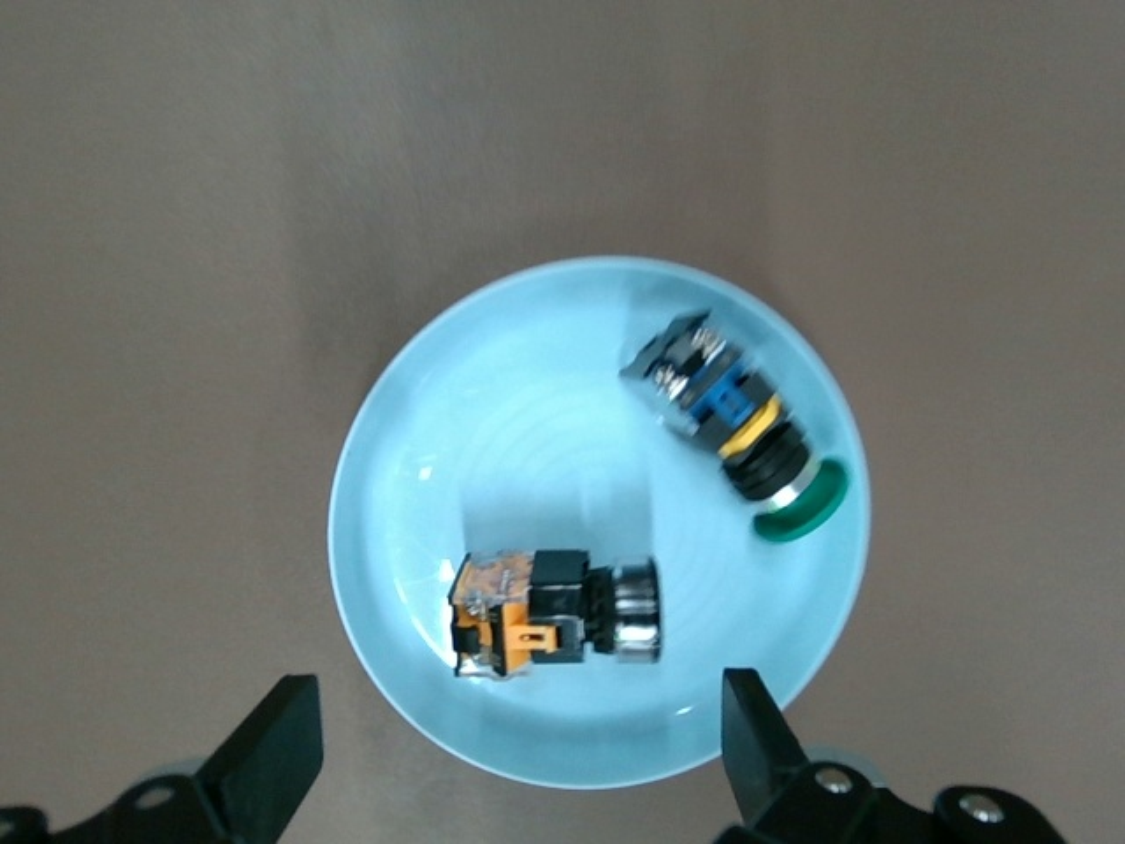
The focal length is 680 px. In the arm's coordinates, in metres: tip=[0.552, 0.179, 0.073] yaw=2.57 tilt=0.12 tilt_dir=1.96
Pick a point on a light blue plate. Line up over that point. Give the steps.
Light blue plate: at (501, 435)
Going straight down, the gripper lands at: (519, 608)
Offset right in the image ≈ -0.003 m
Offset up in the image ≈ 0.048 m
Image right, in the arm's axes = (cos(yaw), sin(yaw)) = (cos(2.57), sin(2.57)) = (-0.841, 0.541)
Image up, in the arm's axes = (-sin(yaw), cos(yaw)) = (-0.541, -0.841)
Move = offset right × image right + offset up × image up = -0.003 × (-0.841, 0.541) + 0.048 × (-0.541, -0.841) = (-0.023, -0.042) m
New position = tip + move = (0.552, 0.179) + (-0.023, -0.042) = (0.529, 0.137) m
Distance to move = √((-0.023)² + (-0.042)²) = 0.048 m
Already lined up (within 0.02 m)? 0.048 ≥ 0.02, so no
